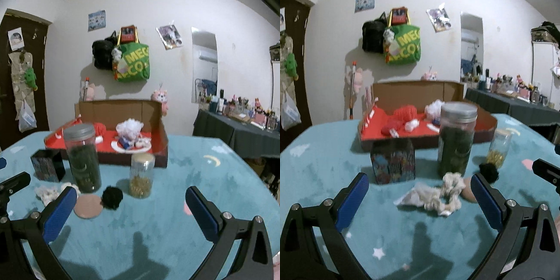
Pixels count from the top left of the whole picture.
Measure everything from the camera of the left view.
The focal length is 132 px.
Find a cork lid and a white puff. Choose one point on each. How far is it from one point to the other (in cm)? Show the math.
Cork lid: pixel (143, 157), depth ≈ 22.0 cm
White puff: pixel (130, 126), depth ≈ 44.6 cm
Offset in the image plane ≈ 9.3 cm
Depth offset = 44.6 - 22.0 = 22.6 cm
Distance = sqrt(offset in the image plane^2 + depth offset^2) = sqrt(9.3^2 + 22.6^2) = 24.4 cm
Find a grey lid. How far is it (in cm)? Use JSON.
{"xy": [79, 132], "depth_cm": 19.2}
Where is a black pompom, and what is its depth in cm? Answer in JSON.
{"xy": [112, 196], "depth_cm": 20.4}
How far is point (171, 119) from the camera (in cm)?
129.7
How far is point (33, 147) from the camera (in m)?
0.433
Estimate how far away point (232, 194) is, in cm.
21.8
